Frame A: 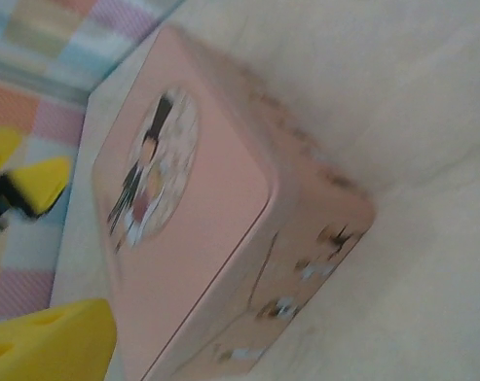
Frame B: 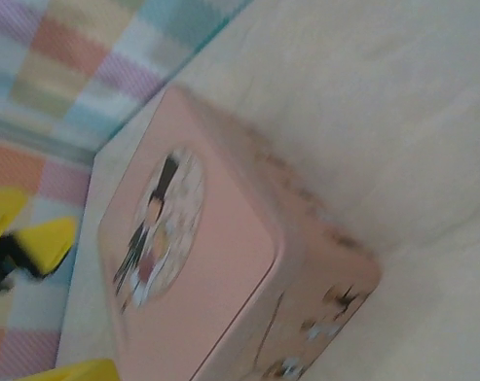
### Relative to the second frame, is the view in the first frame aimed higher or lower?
Lower

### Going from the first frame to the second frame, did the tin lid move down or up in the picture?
Down

